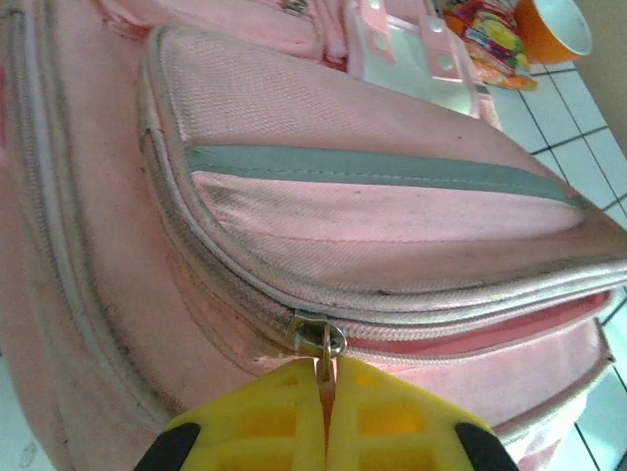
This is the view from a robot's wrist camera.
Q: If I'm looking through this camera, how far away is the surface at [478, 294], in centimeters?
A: 11.2
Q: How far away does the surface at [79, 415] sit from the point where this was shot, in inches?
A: 4.8
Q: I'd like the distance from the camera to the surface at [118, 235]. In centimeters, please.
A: 11.8
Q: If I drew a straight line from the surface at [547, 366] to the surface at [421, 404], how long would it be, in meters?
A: 0.113
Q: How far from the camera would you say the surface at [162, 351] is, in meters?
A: 0.110
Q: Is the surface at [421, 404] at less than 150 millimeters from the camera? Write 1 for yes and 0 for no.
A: 1
